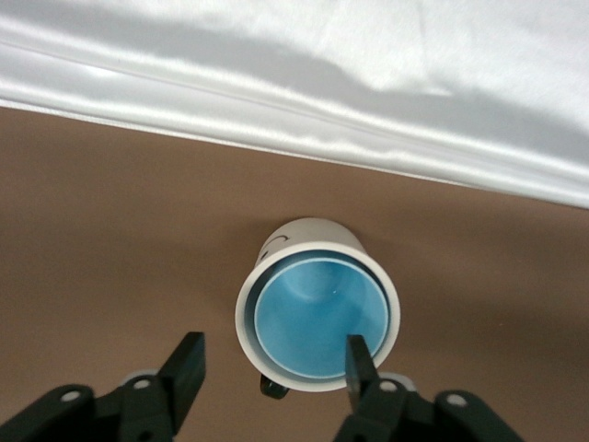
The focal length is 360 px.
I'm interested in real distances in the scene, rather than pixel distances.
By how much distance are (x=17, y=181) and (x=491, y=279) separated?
37.7 centimetres

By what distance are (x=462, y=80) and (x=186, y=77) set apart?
0.19 metres

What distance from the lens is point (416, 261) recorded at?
282 mm

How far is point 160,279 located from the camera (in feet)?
0.94

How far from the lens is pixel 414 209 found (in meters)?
0.27

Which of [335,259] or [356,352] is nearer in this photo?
[356,352]

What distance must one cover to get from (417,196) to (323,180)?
0.237 ft

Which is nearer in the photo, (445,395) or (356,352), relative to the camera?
(445,395)

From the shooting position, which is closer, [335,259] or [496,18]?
[335,259]

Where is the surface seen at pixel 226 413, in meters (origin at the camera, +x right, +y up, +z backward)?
(-0.063, -0.170, -0.318)

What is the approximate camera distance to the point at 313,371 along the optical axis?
20.7 centimetres

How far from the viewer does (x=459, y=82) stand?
24.4 centimetres

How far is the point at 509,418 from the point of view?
0.32 metres

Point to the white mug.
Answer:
(290, 241)

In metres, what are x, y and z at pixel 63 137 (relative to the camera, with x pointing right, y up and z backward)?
(-0.173, 0.064, -0.261)

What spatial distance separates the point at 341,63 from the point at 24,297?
31.2cm

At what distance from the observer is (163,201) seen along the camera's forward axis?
0.27 m

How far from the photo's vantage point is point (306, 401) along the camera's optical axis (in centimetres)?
31.4
